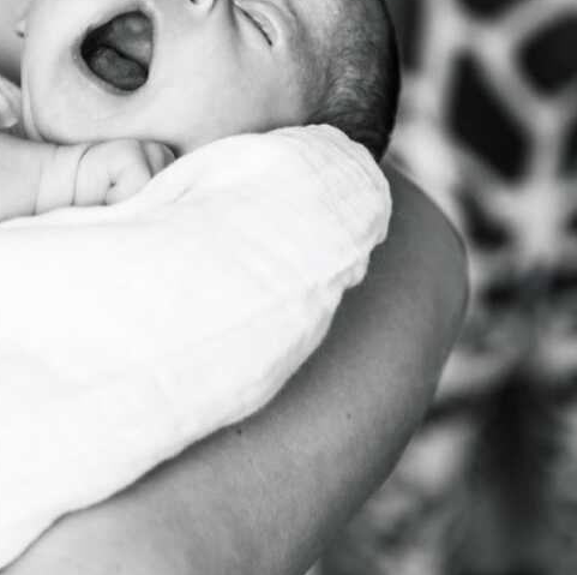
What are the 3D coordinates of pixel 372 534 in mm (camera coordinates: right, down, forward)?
(109, 321, 1996)

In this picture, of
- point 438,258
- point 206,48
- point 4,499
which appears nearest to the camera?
point 4,499

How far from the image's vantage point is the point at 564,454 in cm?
211

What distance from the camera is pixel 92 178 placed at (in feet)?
2.21

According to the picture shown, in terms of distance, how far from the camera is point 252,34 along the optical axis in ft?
2.51

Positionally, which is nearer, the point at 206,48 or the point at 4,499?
the point at 4,499

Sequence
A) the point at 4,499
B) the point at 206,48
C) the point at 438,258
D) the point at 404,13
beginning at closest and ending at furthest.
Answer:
the point at 4,499 → the point at 206,48 → the point at 438,258 → the point at 404,13

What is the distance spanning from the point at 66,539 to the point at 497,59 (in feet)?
4.71

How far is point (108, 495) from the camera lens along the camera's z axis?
60 centimetres

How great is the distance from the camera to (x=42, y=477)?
58 cm

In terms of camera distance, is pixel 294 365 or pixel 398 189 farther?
pixel 398 189

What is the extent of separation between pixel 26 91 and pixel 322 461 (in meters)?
0.23

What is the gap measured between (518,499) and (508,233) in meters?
1.02

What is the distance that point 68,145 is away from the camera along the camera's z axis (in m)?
0.71

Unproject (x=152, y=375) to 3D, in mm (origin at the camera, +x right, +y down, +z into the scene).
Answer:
(-52, 34, 591)

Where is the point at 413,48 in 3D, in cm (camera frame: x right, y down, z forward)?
(16, -30, 194)

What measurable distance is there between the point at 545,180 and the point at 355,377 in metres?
1.24

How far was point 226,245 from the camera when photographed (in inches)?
24.2

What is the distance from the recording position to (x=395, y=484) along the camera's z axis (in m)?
1.97

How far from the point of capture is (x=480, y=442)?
9.16 ft

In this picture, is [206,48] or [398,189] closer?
[206,48]

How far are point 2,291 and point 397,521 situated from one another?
143 centimetres

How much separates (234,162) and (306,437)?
0.13 m
